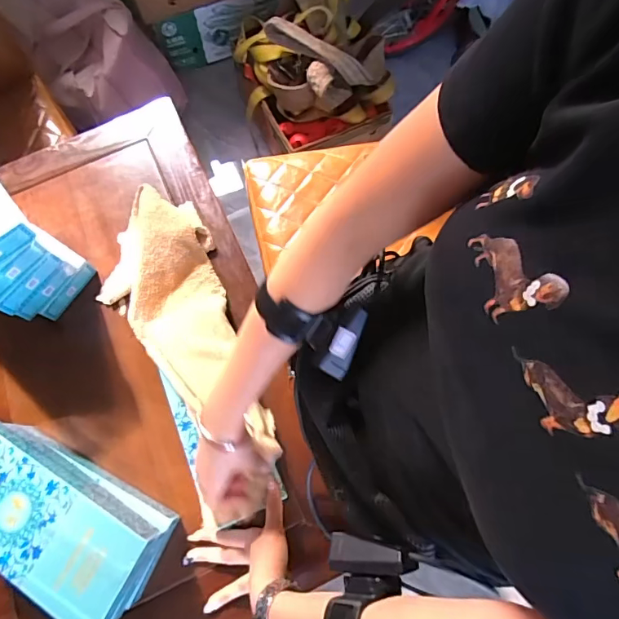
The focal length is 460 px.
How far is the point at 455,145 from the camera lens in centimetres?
25.4

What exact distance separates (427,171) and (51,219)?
645 millimetres

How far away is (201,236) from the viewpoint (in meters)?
0.655

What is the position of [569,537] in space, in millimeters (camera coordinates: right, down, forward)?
(103, 90, 205)

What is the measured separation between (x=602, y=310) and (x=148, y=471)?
55.7 centimetres

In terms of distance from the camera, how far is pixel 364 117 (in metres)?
1.306

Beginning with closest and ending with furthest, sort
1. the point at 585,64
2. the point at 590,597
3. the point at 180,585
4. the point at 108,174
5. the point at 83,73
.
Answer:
the point at 585,64 → the point at 590,597 → the point at 180,585 → the point at 108,174 → the point at 83,73

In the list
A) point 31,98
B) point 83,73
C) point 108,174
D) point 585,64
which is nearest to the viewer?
point 585,64

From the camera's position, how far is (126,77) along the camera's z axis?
1.206 metres

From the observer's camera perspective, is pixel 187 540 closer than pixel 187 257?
Yes

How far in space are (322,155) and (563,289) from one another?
2.935ft

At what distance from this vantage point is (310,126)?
1.314m

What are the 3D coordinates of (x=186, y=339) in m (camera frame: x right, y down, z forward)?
(-0.161, 0.034, 0.580)

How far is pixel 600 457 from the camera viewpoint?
0.629 feet

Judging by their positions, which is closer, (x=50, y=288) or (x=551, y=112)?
(x=551, y=112)

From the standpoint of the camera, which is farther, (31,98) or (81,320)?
(31,98)

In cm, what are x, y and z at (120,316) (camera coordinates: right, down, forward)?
(-27.6, 0.6, 64.1)

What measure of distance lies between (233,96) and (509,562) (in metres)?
1.723

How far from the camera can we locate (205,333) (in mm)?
582

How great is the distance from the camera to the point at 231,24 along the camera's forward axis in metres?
1.534

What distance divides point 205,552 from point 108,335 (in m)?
0.304

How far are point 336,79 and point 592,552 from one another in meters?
1.217

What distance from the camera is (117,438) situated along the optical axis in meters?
0.604
